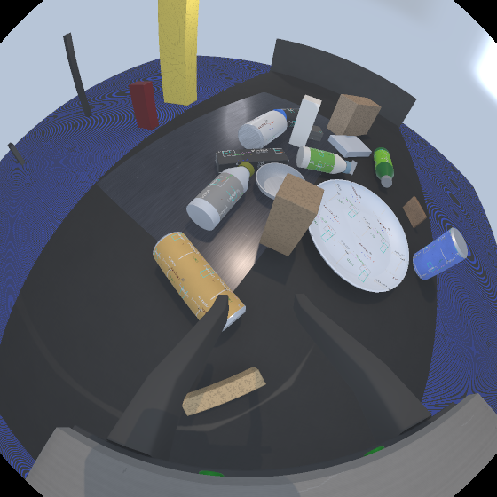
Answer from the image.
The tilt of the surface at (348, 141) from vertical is 90°.
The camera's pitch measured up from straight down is 27°.
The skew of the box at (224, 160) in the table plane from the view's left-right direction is 15°.
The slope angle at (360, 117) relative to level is 90°.
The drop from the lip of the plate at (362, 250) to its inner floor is 0.9 inches.
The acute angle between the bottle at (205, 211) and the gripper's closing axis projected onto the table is 59°.
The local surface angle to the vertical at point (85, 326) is 90°.
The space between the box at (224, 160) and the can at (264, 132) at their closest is 0.3 inches.
